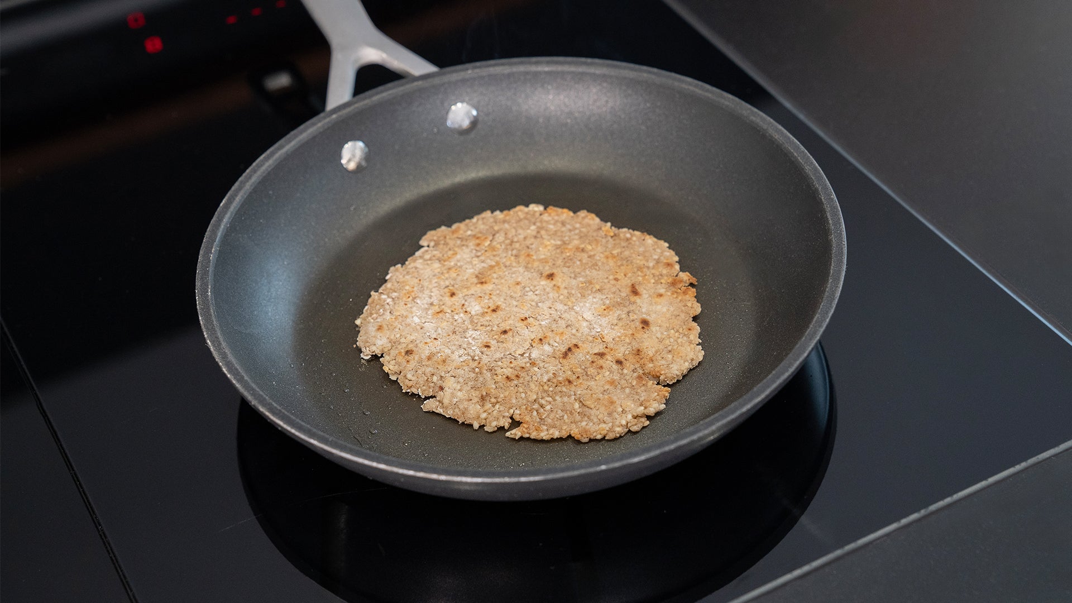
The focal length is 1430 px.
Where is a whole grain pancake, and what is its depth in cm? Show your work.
Pixel: (536, 324)
Opposite edges: (359, 317), (697, 330)
Size in pixels = sqrt((697 - 359)**2 + (330 - 317)**2) = 338 px
True size ~ 15.2 cm
Depth = focal length * true size / size in pixels = 1430 * 15.2 / 338 = 64.3 cm
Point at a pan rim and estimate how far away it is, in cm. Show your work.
Pixel: (523, 475)
Opposite edges: (201, 320), (845, 266)
Size in pixels = sqrt((845 - 201)**2 + (320 - 266)**2) = 646 px
True size ~ 25.3 cm
Depth = focal length * true size / size in pixels = 1430 * 25.3 / 646 = 56.0 cm
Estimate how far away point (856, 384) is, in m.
0.61
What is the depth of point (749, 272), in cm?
67.0
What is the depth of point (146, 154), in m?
0.76
